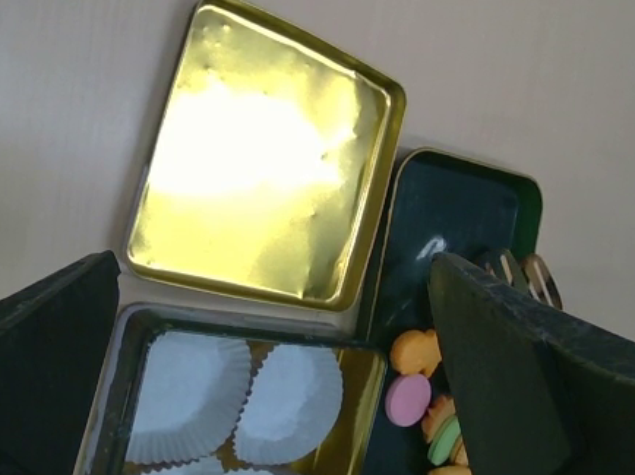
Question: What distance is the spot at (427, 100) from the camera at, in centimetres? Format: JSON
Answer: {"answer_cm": 44.7}

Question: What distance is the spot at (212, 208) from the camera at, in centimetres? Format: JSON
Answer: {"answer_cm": 35.6}

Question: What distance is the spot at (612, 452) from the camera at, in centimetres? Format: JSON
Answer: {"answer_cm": 6.8}

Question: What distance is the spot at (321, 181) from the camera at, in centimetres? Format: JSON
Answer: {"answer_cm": 40.1}

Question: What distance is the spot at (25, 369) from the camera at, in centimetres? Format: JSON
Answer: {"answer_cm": 9.8}

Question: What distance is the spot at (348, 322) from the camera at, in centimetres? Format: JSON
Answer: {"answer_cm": 43.2}

